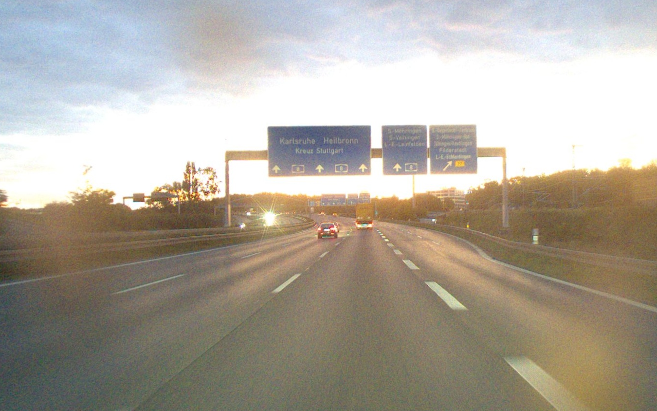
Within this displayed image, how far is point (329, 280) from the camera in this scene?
2158 cm

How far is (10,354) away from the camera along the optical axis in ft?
32.1

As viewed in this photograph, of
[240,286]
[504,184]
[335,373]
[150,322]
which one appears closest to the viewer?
[335,373]

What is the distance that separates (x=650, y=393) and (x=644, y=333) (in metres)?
4.06

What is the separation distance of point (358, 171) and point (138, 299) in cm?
5232

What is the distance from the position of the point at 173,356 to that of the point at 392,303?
263 inches

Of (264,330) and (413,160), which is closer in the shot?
(264,330)

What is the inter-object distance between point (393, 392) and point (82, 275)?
19.4 meters

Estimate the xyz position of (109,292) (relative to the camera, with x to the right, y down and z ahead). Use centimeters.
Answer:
(-497, 190, 1827)

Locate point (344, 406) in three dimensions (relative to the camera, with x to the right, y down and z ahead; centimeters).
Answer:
(14, 165, 676)

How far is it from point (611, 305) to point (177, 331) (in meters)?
8.14

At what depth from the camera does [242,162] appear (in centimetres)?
6994

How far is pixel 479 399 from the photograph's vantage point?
22.8ft

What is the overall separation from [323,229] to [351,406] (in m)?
67.6

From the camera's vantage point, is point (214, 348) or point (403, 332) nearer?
point (214, 348)

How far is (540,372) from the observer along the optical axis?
8.12 meters

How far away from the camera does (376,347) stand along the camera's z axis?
389 inches

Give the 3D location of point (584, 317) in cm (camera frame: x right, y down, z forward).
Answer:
(428, 179, 1289)

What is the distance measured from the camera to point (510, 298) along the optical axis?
1642 cm

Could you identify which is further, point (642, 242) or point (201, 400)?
point (642, 242)

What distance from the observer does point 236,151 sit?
69.4 meters

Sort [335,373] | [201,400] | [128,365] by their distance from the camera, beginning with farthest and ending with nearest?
[128,365] → [335,373] → [201,400]

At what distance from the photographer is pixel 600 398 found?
6.88 meters
